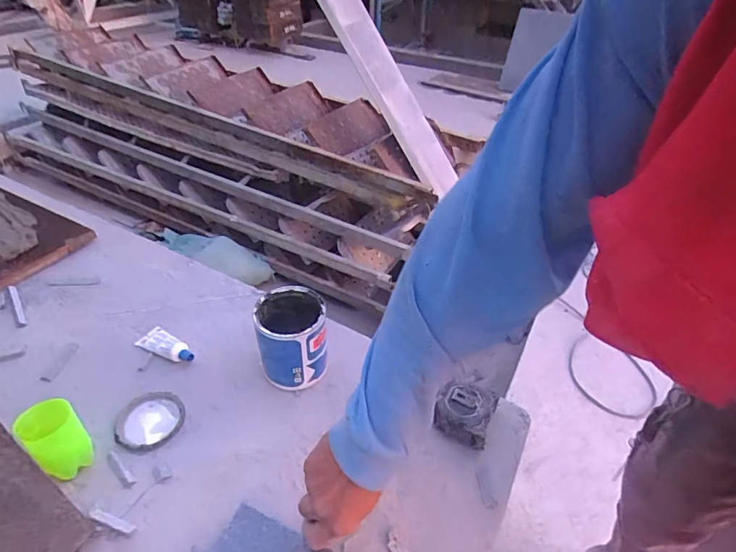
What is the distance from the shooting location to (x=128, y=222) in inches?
93.59

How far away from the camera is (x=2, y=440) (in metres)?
0.37

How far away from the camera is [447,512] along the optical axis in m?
0.53

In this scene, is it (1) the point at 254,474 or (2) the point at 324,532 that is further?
(1) the point at 254,474

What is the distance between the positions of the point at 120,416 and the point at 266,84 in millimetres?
1876

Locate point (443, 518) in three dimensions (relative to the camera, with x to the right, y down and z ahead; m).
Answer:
(0.091, 0.291, 0.527)

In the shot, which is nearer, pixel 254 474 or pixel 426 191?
pixel 254 474

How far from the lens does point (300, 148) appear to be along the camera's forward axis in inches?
64.99

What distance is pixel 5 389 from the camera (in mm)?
650

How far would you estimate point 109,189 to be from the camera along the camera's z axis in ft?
8.06

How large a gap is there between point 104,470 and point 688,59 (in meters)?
0.69

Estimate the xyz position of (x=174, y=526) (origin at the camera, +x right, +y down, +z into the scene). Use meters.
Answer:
(-0.226, 0.292, 0.512)

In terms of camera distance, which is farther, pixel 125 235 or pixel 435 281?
pixel 125 235

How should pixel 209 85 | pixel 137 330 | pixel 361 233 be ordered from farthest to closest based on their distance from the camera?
pixel 209 85 > pixel 361 233 > pixel 137 330

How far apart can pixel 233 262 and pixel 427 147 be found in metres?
0.96

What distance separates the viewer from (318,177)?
1.66m

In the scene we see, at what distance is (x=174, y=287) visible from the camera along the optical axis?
84.9 cm

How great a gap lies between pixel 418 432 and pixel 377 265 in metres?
1.39

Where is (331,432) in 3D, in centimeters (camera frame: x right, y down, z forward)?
(-3.7, 15.9, 44.5)

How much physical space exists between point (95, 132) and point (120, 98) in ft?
1.02

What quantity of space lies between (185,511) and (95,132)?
8.290ft

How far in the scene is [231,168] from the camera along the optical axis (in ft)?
6.23

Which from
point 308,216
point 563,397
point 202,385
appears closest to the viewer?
point 202,385
